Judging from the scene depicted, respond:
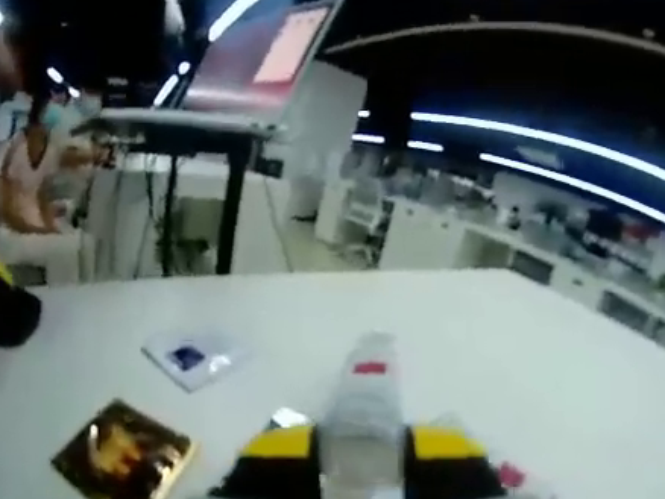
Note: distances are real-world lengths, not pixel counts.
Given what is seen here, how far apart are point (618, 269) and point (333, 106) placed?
187.32 inches

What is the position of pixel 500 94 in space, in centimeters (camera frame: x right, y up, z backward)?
(215.3, 216.3, -347.8)

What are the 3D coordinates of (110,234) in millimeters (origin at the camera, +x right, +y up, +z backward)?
(-1139, 115, -1339)

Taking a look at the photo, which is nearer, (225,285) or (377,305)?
(225,285)

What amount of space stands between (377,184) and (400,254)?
84.7 centimetres

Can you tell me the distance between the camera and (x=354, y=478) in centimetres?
8.7

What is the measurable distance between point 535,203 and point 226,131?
4.997 m

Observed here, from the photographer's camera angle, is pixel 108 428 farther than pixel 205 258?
No

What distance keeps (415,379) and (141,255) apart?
63.79 inches

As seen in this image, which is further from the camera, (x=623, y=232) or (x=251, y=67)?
(x=623, y=232)

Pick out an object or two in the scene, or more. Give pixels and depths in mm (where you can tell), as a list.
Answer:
- seated person (34, 170)
- stand (252, 59): 475 mm
- gold sachet (120, 460): 103 mm

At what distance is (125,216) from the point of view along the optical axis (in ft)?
4.451

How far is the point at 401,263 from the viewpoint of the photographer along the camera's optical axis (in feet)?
9.439

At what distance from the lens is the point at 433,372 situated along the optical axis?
248mm

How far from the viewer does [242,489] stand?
0.194ft

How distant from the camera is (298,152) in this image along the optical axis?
4218mm

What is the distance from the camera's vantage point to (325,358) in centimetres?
24.0

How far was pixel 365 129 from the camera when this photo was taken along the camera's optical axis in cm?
487.5
